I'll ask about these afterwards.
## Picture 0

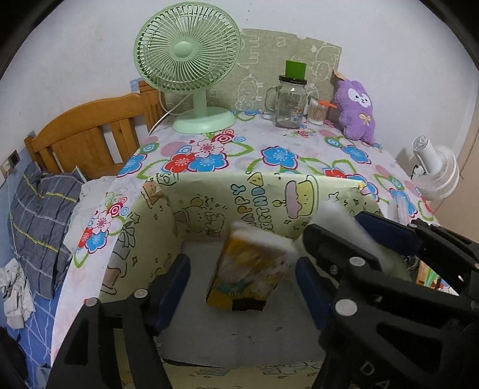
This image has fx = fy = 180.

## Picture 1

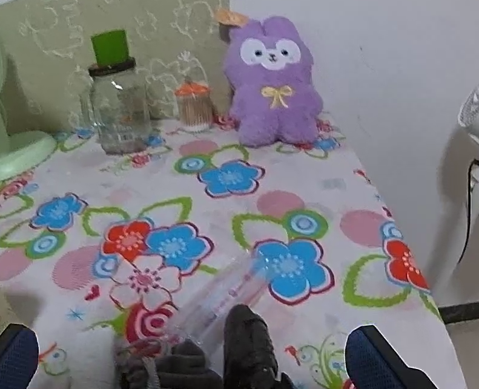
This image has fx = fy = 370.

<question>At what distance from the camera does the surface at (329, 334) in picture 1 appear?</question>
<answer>10.5 inches</answer>
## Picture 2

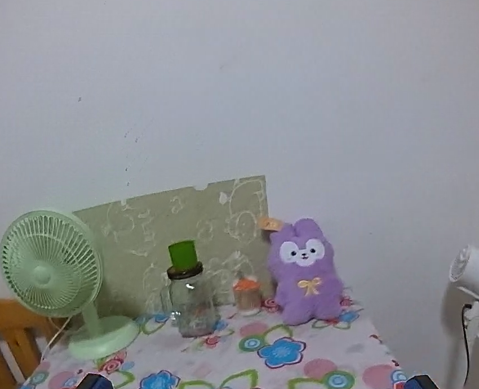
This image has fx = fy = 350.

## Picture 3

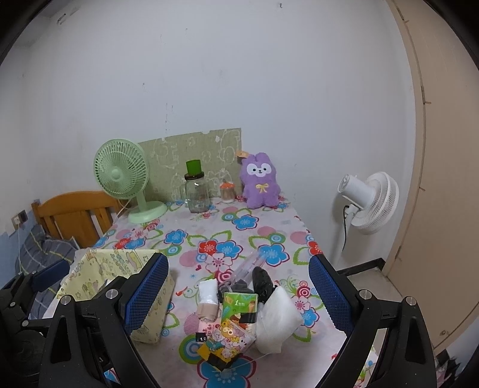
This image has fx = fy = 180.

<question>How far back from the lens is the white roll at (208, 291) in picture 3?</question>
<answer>12.3 inches</answer>
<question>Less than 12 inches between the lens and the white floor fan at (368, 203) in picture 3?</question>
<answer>nope</answer>
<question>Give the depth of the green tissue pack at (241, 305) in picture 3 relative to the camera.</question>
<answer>10.0 inches</answer>
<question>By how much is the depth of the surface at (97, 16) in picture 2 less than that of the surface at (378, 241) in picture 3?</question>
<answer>11.4 inches</answer>
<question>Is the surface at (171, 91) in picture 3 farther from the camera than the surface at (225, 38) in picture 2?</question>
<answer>nope</answer>
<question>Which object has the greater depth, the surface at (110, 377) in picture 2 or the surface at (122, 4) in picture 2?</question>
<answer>the surface at (122, 4) in picture 2</answer>
